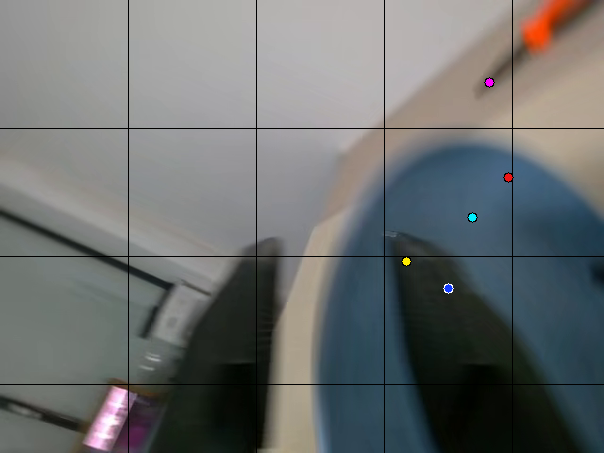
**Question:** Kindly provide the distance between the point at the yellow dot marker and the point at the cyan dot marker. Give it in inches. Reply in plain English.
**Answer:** The distance from the point at the yellow dot marker to the point at the cyan dot marker is 3.6 in.

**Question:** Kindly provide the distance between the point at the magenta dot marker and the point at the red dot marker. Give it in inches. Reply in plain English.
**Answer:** Between the point at the magenta dot marker and the point at the red dot marker, the distance is 14.0 in.

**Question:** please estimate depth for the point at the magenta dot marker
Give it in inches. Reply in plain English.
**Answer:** Along the camera's viewing axis, the point at the magenta dot marker is 17.7 in out.

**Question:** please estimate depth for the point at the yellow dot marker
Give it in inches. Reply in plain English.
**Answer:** The point at the yellow dot marker lies at roughly 3.2 in from the camera.

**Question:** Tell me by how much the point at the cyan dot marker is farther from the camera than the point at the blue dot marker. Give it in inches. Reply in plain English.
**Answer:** The point at the cyan dot marker sits deeper in the scene than the point at the blue dot marker, by 3.3 in.

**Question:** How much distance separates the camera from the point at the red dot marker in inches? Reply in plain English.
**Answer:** Relative to the camera, the point at the red dot marker sits at a depth of 6.4 in.

